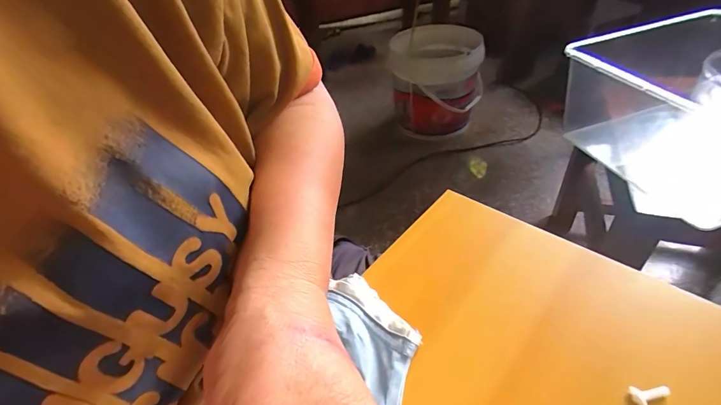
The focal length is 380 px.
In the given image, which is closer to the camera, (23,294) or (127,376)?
(23,294)

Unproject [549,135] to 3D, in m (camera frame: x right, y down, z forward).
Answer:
(0.645, -0.226, 1.301)

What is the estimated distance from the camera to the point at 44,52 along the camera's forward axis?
5.40 inches

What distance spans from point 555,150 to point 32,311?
1.344 m

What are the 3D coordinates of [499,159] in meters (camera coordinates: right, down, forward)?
(0.452, -0.139, 1.241)

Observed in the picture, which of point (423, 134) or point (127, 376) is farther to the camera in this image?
point (423, 134)

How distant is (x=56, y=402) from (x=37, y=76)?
0.406ft

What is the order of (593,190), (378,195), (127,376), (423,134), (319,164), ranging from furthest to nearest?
(423,134), (378,195), (593,190), (319,164), (127,376)

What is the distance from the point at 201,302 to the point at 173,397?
4.3 cm

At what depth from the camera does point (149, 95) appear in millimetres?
164

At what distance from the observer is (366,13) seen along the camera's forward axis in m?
2.592

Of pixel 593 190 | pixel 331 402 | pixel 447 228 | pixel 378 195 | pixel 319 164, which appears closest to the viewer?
pixel 331 402

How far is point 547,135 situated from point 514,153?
0.133 meters

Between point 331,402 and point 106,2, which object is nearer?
point 331,402

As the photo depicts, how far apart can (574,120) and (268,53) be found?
59.9 centimetres

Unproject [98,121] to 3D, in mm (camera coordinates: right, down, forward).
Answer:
(-104, -32, 152)

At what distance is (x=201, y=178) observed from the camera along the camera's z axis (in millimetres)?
183

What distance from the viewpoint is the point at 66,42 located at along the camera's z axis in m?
0.141

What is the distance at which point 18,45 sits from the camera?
0.132m

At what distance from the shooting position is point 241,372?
0.401 feet

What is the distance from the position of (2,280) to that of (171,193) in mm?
63

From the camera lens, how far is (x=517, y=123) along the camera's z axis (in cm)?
141.6

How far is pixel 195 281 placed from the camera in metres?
0.182
